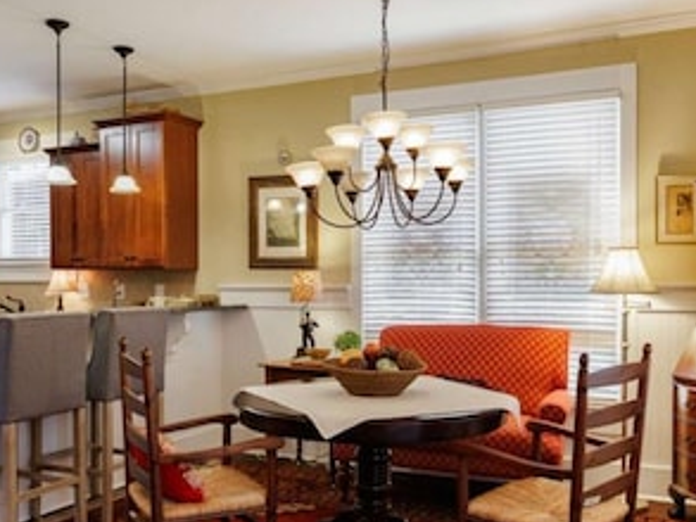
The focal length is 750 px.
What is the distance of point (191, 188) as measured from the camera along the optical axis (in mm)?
5600

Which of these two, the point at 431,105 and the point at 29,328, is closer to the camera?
the point at 29,328

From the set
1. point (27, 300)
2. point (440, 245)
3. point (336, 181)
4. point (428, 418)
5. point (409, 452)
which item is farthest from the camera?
point (27, 300)

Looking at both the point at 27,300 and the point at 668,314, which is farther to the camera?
the point at 27,300

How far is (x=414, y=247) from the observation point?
4898 mm

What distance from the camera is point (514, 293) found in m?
4.61

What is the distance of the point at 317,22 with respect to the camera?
427 centimetres

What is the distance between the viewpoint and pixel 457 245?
4778mm

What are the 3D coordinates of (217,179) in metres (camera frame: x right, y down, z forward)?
(-0.97, -0.61, 5.58)

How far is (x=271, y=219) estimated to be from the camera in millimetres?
5329

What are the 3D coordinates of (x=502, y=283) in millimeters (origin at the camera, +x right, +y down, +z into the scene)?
(958, 137, 4651)

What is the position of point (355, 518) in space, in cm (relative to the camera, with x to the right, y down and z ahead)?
(3, 108, 318)

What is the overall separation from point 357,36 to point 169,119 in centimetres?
161

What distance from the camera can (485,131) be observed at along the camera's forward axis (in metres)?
4.68

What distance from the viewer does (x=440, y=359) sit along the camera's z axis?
14.7 ft

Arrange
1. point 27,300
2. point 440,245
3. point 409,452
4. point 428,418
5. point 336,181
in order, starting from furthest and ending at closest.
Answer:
1. point 27,300
2. point 440,245
3. point 409,452
4. point 336,181
5. point 428,418

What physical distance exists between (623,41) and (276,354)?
9.86 feet

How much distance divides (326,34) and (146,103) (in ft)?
6.69

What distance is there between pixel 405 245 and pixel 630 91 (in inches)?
65.0

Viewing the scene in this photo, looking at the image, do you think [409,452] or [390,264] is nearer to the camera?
[409,452]

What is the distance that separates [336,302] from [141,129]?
6.24 ft

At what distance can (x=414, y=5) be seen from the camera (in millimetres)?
3981

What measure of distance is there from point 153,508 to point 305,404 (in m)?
0.67
